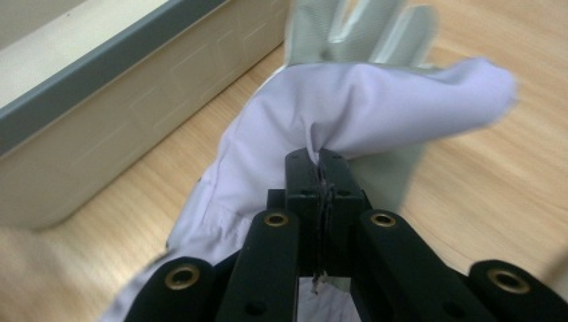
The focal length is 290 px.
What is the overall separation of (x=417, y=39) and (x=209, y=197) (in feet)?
0.554

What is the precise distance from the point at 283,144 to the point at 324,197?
0.070 meters

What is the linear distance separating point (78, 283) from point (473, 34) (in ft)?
1.112

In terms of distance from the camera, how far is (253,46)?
211mm

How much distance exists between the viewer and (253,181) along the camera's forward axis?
0.534 ft

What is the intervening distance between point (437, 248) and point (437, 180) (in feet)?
0.145

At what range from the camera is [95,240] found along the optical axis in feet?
0.593

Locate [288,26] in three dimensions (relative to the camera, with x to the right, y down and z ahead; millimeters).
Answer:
(4, -106, 229)

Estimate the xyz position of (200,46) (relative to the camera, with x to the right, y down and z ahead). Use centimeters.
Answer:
(-4.9, -6.7, 17.0)

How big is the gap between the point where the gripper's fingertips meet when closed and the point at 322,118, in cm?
3.7

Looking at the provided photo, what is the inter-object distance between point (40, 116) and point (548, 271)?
0.270m

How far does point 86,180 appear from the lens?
174mm

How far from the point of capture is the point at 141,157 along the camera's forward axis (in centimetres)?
20.3

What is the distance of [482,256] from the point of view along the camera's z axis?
169 millimetres

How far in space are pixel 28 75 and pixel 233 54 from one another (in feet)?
0.575

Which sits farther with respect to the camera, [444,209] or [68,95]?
[444,209]

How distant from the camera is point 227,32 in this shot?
180 millimetres

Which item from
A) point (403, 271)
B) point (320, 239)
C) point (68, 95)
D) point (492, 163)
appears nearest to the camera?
point (403, 271)

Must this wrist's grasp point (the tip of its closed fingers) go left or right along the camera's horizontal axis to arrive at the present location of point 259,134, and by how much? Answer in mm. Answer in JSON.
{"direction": "left", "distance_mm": 22}

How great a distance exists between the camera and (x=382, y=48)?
0.191 metres

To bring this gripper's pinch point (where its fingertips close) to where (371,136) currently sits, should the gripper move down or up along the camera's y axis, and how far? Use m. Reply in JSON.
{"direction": "up", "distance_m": 0.018}

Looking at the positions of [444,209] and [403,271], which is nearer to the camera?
[403,271]

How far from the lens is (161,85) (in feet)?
0.549

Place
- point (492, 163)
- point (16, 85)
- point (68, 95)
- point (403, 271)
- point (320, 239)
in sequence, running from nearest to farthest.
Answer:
point (403, 271) → point (320, 239) → point (68, 95) → point (492, 163) → point (16, 85)

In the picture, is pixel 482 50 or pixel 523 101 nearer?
pixel 523 101

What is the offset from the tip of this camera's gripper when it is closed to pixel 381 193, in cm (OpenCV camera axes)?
(5.3, 1.5, 7.3)

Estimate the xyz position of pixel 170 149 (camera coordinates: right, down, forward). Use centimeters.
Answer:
(-8.0, -0.8, 20.6)
